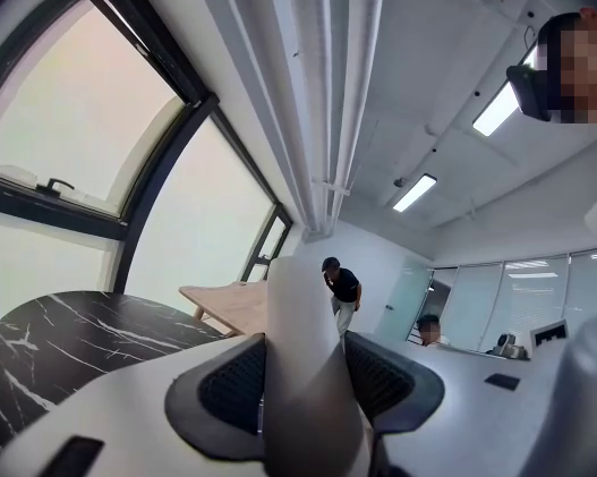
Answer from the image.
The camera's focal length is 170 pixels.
sensor-to-spot at pixel (455,182) distance: 7.4 ft
the spot at pixel (204,258) depth: 4.8 ft
range the spot at pixel (313,182) to the spot at pixel (318,205): 2.6 ft
front-most of the spot at pixel (318,205), the spot at pixel (160,291): The spot at pixel (160,291)
the spot at pixel (409,248)/the spot at pixel (313,182) farther from lens: The spot at pixel (409,248)
the spot at pixel (160,291) → the spot at pixel (409,248) length: 15.3 ft
distance camera to the spot at pixel (323,178): 5.6 ft
